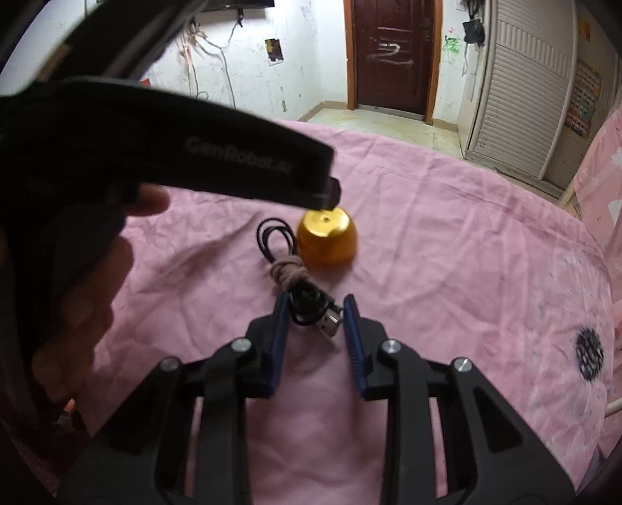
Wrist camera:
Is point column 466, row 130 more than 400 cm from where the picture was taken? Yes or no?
no
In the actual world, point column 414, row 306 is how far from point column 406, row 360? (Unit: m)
~0.064 m
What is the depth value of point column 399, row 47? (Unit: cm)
~159.4 cm
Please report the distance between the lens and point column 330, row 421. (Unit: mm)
~92 mm
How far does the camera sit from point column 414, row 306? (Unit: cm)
~12.8 cm
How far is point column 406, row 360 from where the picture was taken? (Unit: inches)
~2.7 in
